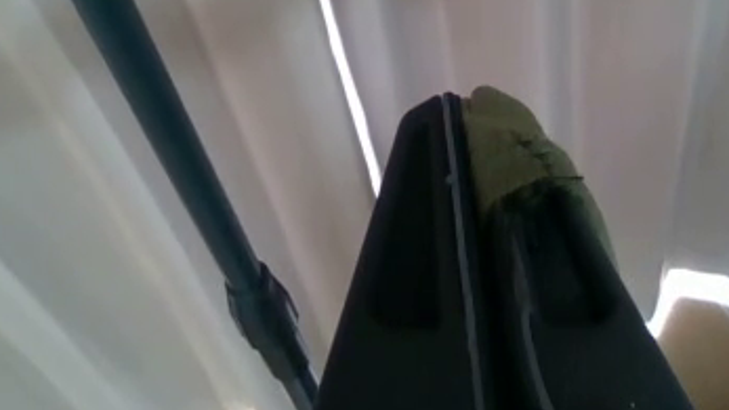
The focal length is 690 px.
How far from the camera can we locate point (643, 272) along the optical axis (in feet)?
3.408

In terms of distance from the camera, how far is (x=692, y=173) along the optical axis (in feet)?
2.954

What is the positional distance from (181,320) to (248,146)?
283 millimetres

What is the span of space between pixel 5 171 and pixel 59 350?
288 millimetres

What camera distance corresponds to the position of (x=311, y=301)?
3.092ft

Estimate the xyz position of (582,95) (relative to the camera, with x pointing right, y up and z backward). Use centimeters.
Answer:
(25.0, 12.6, -75.0)

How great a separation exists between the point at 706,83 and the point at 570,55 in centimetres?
20.4

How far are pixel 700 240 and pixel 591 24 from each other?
52.7 cm

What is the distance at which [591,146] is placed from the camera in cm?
81.4

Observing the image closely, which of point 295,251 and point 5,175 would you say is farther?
point 295,251

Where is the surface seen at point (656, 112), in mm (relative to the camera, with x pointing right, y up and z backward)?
(351, 112, -786)

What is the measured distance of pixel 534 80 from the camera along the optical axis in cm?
69.4

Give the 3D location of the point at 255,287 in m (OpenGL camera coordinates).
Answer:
(-0.053, -0.039, -0.345)

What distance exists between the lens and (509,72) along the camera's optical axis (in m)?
0.690

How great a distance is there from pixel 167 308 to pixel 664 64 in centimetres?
65.8

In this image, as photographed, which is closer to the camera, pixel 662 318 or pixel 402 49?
pixel 402 49

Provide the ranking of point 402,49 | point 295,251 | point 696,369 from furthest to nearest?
point 696,369
point 295,251
point 402,49

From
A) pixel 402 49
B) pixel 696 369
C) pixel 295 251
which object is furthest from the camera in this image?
pixel 696 369

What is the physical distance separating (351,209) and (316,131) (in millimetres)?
121

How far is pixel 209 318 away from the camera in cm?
86.1

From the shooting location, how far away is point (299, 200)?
780 mm

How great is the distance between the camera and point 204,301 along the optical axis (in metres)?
0.831

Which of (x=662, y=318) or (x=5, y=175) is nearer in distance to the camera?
(x=5, y=175)
